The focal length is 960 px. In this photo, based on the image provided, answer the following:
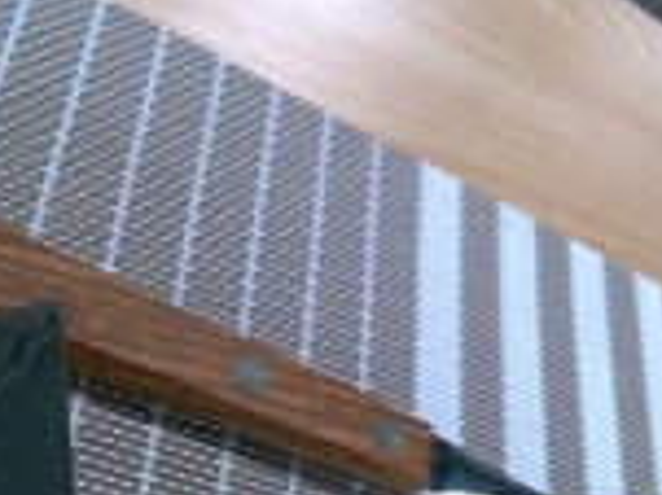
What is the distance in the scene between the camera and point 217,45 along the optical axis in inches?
7.80

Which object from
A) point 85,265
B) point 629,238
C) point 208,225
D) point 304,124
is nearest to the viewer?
point 85,265

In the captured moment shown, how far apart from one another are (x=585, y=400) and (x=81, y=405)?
0.379 feet

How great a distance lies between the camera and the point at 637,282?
24.2 centimetres

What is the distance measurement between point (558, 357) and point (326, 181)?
6.6 cm

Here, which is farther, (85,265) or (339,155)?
(339,155)

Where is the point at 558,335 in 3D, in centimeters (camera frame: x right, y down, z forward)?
(5.2, 2.0, 21.5)

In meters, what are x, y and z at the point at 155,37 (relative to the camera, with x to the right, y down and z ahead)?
(-0.034, -0.041, 0.190)

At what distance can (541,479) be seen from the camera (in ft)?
0.626

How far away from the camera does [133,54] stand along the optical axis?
18.4 centimetres

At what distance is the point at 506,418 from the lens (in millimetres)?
193

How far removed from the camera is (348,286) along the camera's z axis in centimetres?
18.6

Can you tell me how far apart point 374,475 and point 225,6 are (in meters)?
0.105

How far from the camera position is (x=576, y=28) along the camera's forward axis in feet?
0.938

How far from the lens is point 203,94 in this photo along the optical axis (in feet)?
0.622

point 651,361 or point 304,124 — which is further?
point 651,361

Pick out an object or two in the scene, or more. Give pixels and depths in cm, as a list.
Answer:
- fork (138, 335): 14.3 cm

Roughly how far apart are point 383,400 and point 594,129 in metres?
0.124
